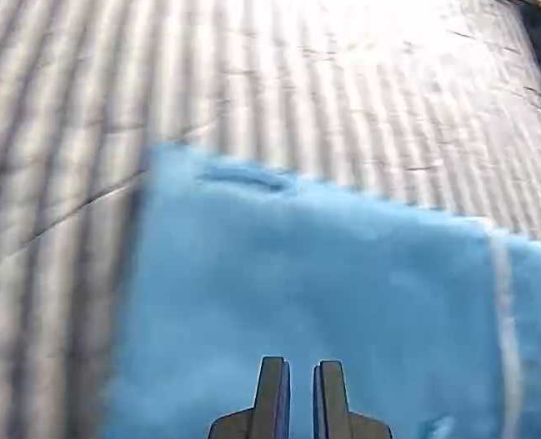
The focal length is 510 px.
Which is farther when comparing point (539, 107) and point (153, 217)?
point (539, 107)

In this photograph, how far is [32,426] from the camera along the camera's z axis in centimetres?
14.6

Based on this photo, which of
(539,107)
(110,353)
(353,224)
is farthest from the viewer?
(539,107)

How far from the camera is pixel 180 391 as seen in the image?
168 millimetres

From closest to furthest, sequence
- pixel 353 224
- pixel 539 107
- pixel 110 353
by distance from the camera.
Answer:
pixel 110 353, pixel 353 224, pixel 539 107

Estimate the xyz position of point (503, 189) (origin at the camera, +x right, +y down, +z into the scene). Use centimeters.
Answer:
(16.8, -2.3, 34.6)

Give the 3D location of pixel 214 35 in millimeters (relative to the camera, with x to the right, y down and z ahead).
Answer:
(-33, -106, 284)

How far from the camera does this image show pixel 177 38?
10.63 inches

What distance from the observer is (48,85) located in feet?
0.695

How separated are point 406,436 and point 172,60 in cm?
21.5

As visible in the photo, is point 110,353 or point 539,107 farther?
point 539,107

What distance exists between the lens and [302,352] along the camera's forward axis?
19.2 centimetres

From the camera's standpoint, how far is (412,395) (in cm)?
20.5

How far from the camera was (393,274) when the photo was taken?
8.88 inches

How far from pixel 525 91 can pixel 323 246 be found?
362mm

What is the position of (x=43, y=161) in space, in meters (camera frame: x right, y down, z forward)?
(-0.092, -0.024, 0.193)

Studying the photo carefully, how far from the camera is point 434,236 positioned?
0.249 m

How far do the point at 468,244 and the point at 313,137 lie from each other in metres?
0.102

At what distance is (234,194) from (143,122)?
59 millimetres

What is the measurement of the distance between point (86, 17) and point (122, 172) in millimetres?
100

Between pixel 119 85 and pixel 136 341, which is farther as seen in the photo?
pixel 119 85

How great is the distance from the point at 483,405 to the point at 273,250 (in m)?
0.123

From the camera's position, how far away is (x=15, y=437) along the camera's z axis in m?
0.142
